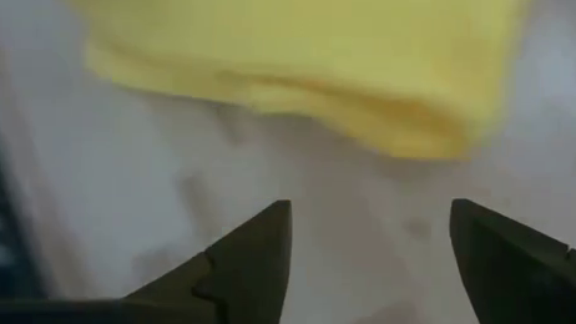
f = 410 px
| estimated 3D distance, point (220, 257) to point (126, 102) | 17.8cm |
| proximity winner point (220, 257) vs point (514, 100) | Point (220, 257) |
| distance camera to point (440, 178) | 17.7cm |
